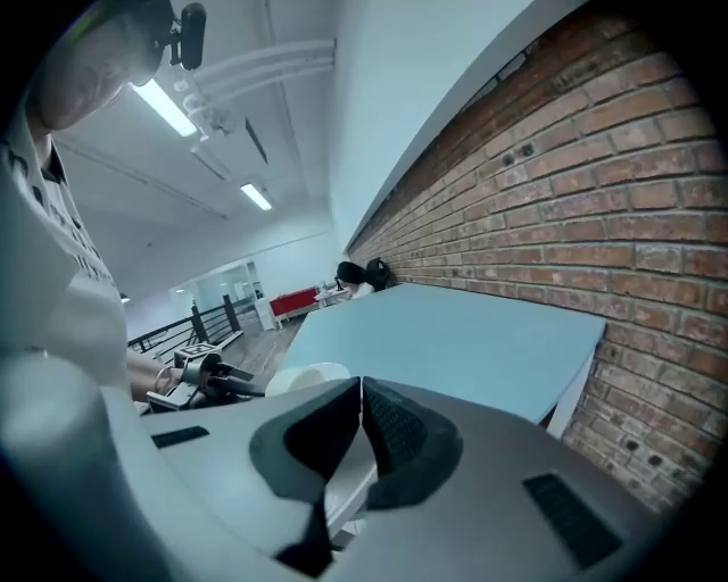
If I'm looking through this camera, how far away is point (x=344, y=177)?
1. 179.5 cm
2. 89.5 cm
1
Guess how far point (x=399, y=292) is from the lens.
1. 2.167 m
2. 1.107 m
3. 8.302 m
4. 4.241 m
2
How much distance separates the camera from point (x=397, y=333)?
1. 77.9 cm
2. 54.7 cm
2
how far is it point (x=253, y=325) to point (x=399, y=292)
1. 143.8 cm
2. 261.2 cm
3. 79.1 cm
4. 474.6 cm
4
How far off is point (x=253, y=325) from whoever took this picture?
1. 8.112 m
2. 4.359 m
2
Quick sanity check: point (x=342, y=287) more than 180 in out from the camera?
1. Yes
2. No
2
